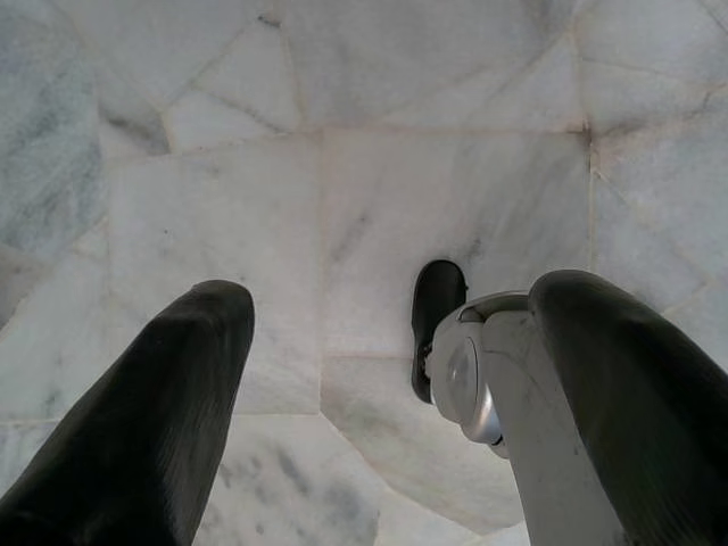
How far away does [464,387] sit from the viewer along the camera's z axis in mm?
294

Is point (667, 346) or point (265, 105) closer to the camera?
point (667, 346)

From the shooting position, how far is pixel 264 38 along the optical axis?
0.618 meters

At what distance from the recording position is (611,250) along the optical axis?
62.0 cm

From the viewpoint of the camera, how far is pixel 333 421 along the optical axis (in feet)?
2.134

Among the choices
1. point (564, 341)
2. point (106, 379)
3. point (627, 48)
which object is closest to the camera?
point (106, 379)

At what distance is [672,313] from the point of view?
625mm

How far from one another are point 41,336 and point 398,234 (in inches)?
21.12

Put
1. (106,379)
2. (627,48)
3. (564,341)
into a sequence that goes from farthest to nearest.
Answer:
(627,48), (564,341), (106,379)

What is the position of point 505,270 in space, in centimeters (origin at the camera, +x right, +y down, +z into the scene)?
(18.5, -0.3, 62.7)

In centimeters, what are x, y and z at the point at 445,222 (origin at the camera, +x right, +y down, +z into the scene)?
(10.4, -6.7, 62.5)

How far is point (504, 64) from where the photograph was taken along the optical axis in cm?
60.7

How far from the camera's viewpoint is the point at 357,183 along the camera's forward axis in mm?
626

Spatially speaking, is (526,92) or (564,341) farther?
(526,92)

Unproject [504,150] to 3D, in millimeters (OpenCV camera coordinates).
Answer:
(181, -161, 614)

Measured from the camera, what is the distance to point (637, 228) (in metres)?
0.617

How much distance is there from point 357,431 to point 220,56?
0.546 m

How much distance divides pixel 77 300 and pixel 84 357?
0.272 feet

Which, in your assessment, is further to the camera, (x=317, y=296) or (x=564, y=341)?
(x=317, y=296)

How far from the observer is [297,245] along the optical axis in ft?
2.096

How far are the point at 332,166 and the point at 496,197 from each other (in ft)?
0.731

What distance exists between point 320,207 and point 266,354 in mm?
217

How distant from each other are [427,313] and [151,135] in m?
0.449
